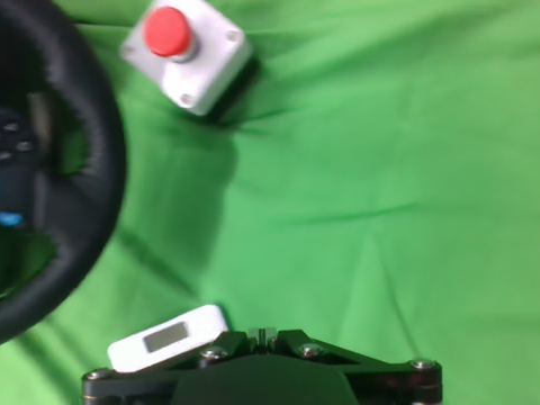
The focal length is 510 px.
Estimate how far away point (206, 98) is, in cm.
39.0
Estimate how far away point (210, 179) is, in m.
0.444
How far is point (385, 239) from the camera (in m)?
0.413
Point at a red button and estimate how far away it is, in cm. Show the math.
Position in the image: (167, 29)
Opposite edges: (144, 39), (188, 25)
Size in pixels = √((188 − 144)² + (39 − 25)²) = 46 px
Physical size ≈ 3.3 cm
Depth = focal length × physical size / size in pixels = 510 × 3.3 / 46 = 36.6 cm
